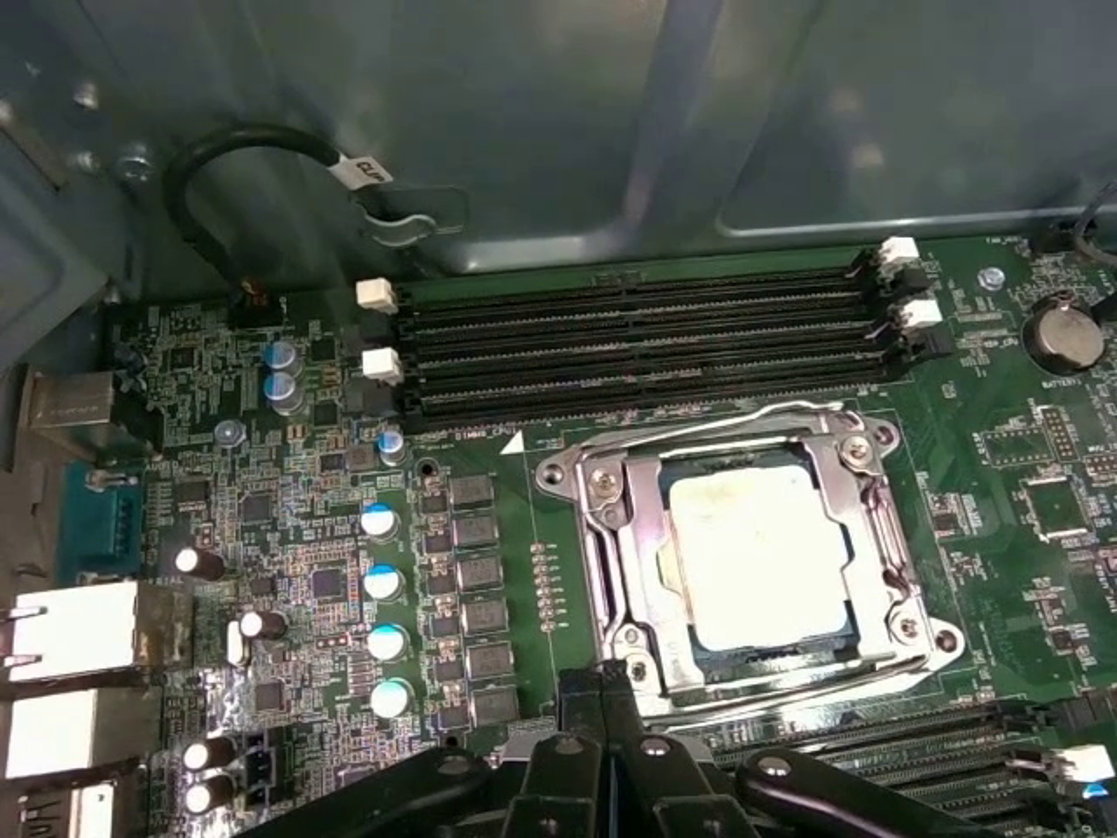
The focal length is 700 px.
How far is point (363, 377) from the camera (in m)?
0.18
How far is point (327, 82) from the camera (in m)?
0.14
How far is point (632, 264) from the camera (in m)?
0.21
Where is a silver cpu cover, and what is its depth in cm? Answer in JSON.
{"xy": [751, 576], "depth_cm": 17.0}
